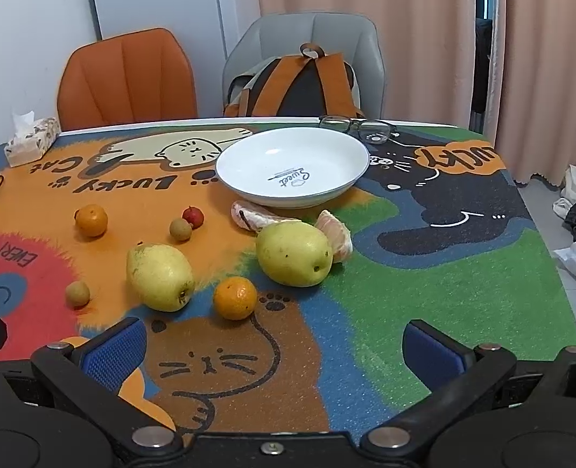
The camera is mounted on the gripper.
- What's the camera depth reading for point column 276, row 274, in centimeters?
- 36.8 centimeters.
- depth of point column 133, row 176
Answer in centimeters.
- 61.5 centimeters.
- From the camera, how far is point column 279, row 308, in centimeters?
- 37.3 centimeters.
